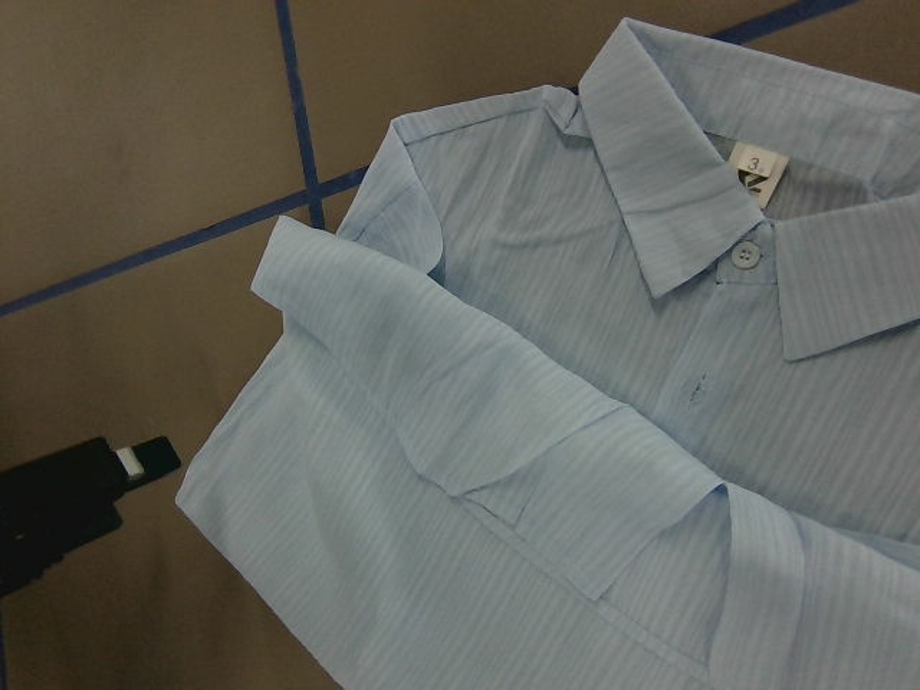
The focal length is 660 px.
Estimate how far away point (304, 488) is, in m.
0.405
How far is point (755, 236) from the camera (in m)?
0.308
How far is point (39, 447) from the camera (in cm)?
53.6
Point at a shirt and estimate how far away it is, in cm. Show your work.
Position in the image: (585, 216)
Edges: (625, 400), (722, 43)
Size in the image = sqrt((722 - 625)^2 + (400 - 43)^2) = 370 px
Physical size ≈ 17.8 cm
Distance from the camera = focal length * physical size / size in the image = 660 * 17.8 / 370 = 31.8 cm
